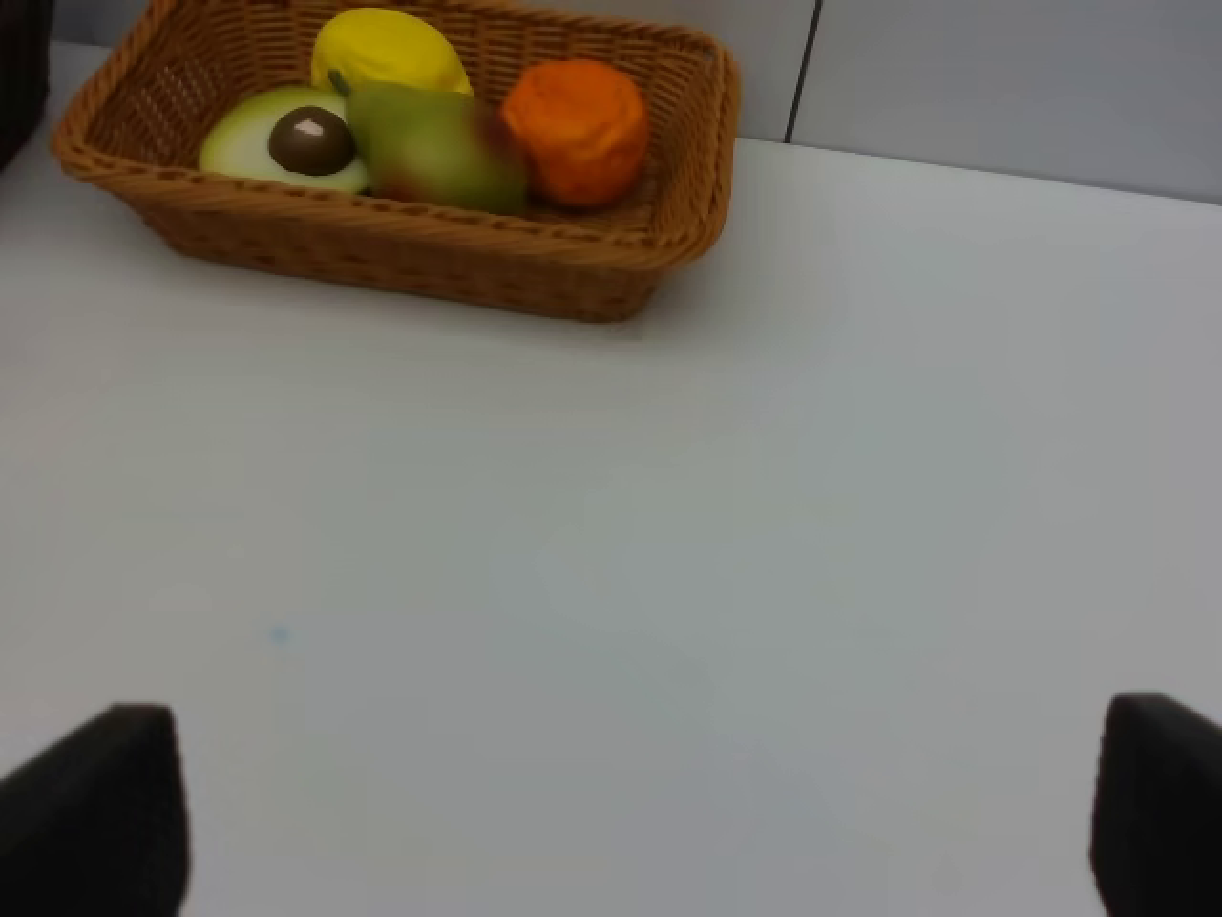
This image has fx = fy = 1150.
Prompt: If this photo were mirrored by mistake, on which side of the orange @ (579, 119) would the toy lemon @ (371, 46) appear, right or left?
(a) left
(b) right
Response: b

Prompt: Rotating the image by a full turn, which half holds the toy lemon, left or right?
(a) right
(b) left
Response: b

